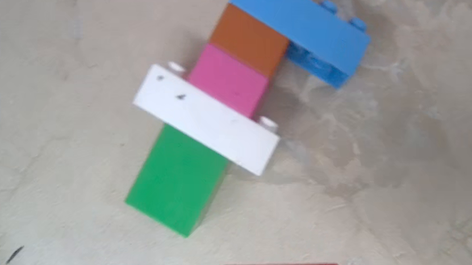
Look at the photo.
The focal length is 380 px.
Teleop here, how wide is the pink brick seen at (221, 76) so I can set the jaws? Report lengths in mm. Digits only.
19

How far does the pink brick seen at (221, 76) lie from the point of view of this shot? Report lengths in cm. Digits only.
17.5

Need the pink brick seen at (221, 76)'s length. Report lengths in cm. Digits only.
3.2

